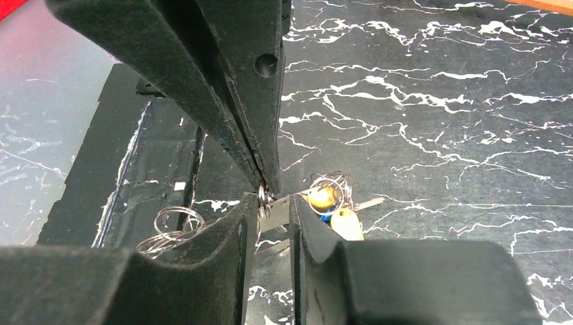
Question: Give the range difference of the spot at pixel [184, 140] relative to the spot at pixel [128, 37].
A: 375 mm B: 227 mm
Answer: B

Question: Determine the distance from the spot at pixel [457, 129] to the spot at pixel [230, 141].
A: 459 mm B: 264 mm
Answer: B

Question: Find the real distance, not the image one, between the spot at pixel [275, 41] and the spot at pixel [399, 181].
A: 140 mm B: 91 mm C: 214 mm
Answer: C

